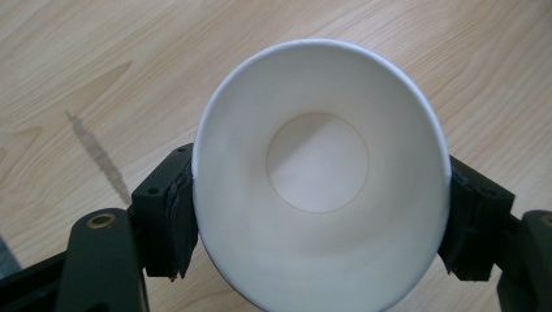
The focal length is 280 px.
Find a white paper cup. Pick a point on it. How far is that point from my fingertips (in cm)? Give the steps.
Where the fingertips would meet: at (300, 174), depth ≈ 11.4 cm
White paper cup: at (320, 165), depth ≈ 13.0 cm
Forward = object depth - fingertip depth = 13.0 - 11.4 = 1.6 cm
Right of the fingertips ≈ 1.1 cm
Down from the fingertips ≈ -0.3 cm
Distance = √(forward² + right² + down²) = √(1.6² + 1.1² + (-0.3)²) = 2.0 cm
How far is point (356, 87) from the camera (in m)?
0.094
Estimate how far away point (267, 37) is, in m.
0.197
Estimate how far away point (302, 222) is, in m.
0.117
